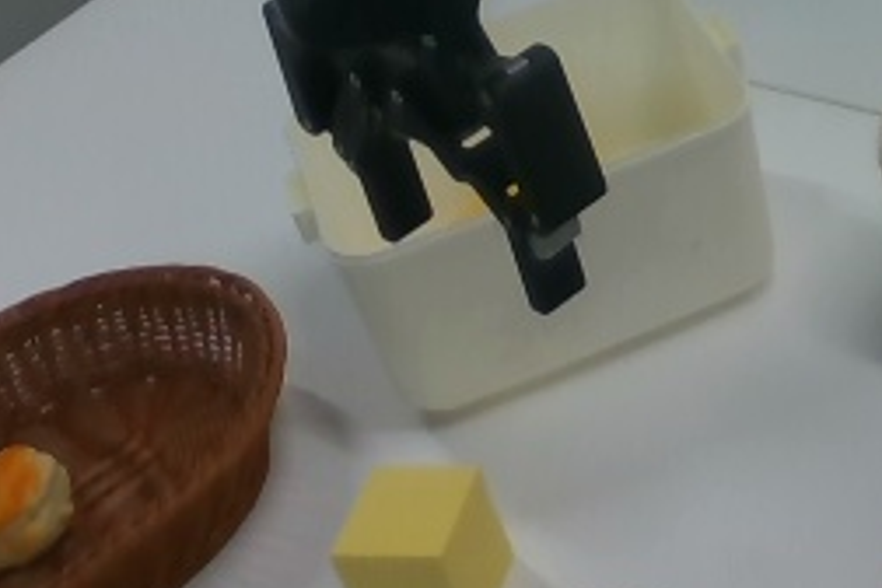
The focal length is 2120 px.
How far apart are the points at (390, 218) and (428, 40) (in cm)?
12.6
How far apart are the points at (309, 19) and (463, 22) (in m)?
0.050
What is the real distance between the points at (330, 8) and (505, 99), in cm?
6.5
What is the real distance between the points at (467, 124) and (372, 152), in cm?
8.4
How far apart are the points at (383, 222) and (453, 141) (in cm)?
9.9
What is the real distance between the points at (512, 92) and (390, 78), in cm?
6.7
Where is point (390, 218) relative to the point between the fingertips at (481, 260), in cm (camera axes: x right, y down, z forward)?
-3.7, -1.4, 2.1
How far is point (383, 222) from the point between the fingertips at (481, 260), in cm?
4.6
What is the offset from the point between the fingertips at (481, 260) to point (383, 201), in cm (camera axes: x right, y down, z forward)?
-3.9, -2.1, 1.7
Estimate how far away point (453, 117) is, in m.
0.719
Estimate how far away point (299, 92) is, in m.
0.795
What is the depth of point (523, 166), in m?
0.696
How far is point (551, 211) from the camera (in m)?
0.703
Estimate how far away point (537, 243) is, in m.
0.729
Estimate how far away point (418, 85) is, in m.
0.723
